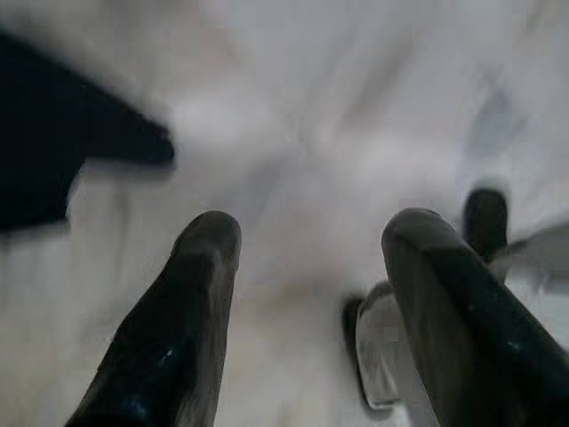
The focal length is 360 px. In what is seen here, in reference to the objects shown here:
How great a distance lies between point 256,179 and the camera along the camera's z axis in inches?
24.89

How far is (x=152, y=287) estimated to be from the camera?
66 millimetres

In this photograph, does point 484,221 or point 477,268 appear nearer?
point 477,268

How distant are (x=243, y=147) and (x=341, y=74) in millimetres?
211

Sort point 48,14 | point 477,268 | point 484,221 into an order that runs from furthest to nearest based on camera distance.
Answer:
point 48,14 > point 484,221 > point 477,268

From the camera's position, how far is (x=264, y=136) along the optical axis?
625 millimetres

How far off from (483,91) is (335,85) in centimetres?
25.1

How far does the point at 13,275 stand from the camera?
795 millimetres

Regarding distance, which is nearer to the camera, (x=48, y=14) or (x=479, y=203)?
(x=479, y=203)

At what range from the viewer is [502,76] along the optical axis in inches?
23.70

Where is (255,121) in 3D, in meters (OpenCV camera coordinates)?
(-0.055, -0.164, 0.623)

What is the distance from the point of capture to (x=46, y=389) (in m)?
0.836

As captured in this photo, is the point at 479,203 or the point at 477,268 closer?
the point at 477,268

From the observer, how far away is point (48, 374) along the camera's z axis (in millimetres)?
831

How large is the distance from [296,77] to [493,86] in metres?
0.336

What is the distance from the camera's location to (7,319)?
2.687 feet

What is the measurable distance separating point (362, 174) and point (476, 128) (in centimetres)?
21.0

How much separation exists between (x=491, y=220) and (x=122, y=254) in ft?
2.232

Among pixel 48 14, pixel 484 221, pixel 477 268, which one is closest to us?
pixel 477 268

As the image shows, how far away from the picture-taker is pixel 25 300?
31.83 inches

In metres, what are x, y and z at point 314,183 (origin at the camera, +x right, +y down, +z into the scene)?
(0.047, -0.056, 0.630)

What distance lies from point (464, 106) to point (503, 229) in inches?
8.56

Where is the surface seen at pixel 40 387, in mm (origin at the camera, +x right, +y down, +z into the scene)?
(-586, 407, 837)
